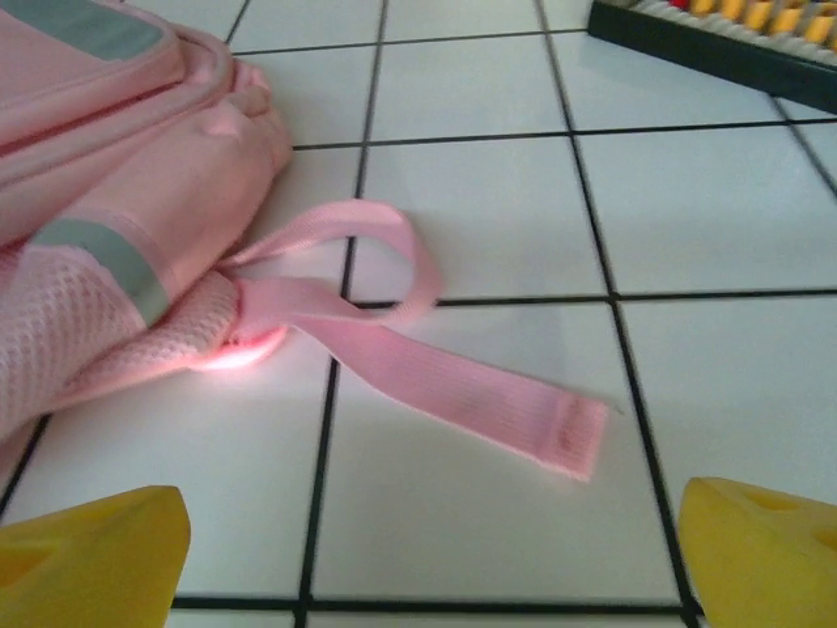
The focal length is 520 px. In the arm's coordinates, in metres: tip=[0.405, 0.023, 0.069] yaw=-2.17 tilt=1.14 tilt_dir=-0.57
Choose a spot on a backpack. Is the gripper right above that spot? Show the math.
Backpack: pixel (118, 196)
Where the gripper would land: (443, 582)
Error right in the image ≈ -0.090 m
Error up in the image ≈ 0.092 m
Image right, in the arm's axes = (cos(yaw), sin(yaw)) = (cos(-2.17), sin(-2.17)) = (-0.564, -0.826)
Image up, in the arm's axes = (-sin(yaw), cos(yaw)) = (0.826, -0.564)
Move = error right * image right + error up * image up = -0.090 * (-0.564, -0.826) + 0.092 * (0.826, -0.564) = (0.127, 0.022) m
New position = tip + move = (0.405, 0.023) + (0.127, 0.022) = (0.532, 0.045) m
Length of the move = sqrt(0.127^2 + 0.022^2) = 0.129 m
Lined up (within 0.02 m)? 0.129 >= 0.02, so no
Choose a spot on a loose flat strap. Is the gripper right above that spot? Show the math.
Loose flat strap: pixel (458, 380)
Where the gripper would land: (443, 582)
Error right in the image ≈ 0.007 m
Error up in the image ≈ 0.062 m
Image right, in the arm's axes = (cos(yaw), sin(yaw)) = (cos(-2.17), sin(-2.17)) = (-0.564, -0.826)
Image up, in the arm's axes = (-sin(yaw), cos(yaw)) = (0.826, -0.564)
Move = error right * image right + error up * image up = 0.007 * (-0.564, -0.826) + 0.062 * (0.826, -0.564) = (0.047, -0.041) m
New position = tip + move = (0.405, 0.023) + (0.047, -0.041) = (0.452, -0.018) m
Length of the move = sqrt(0.047^2 + (-0.041)^2) = 0.062 m
Lined up (within 0.02 m)? 0.062 >= 0.02, so no
